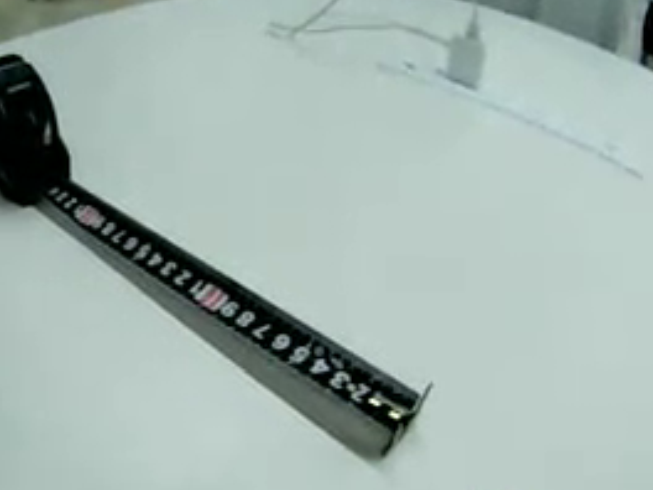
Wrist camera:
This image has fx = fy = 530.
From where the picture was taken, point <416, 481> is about 0.173 m away.
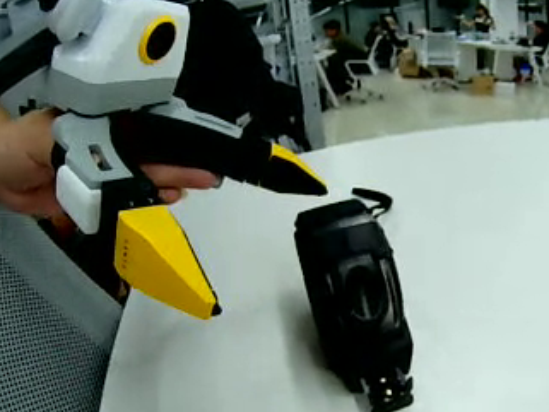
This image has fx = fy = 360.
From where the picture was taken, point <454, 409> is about 0.150 m away.
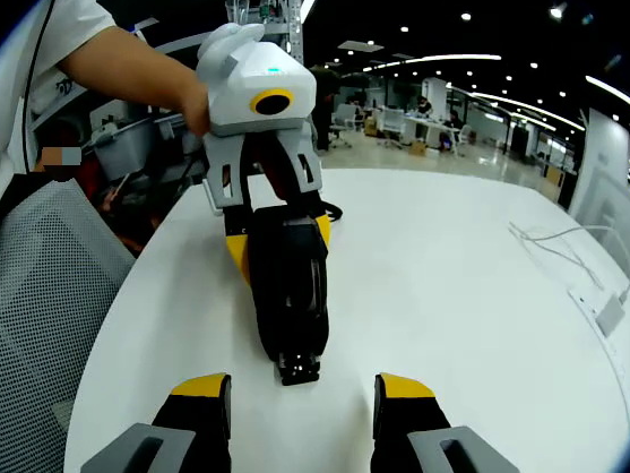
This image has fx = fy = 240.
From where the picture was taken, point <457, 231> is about 0.314 m away.
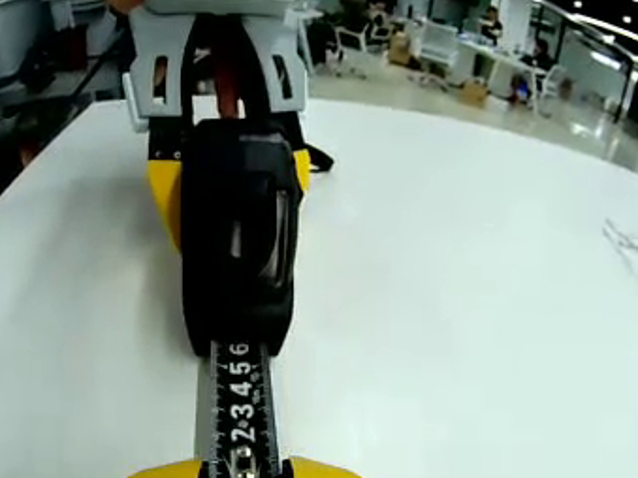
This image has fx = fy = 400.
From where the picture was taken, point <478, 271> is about 0.254 m away.
